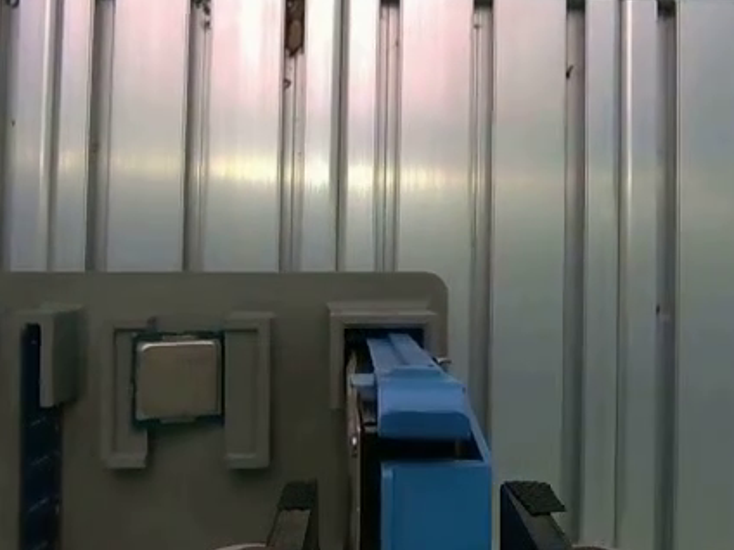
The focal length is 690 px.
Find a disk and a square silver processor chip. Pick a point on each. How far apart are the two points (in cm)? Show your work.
Disk: pixel (431, 462), depth ≈ 12.7 cm
Square silver processor chip: pixel (177, 377), depth ≈ 26.5 cm
Gap in the image plane ≈ 8.6 cm
Depth gap = 26.5 - 12.7 = 13.8 cm
Total distance = sqrt(gap in the image plane^2 + depth gap^2) = sqrt(8.6^2 + 13.8^2) = 16.3 cm
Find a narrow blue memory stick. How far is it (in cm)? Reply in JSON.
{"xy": [30, 478], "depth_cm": 25.0}
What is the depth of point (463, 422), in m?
0.128
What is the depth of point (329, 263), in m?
0.284
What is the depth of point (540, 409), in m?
0.286
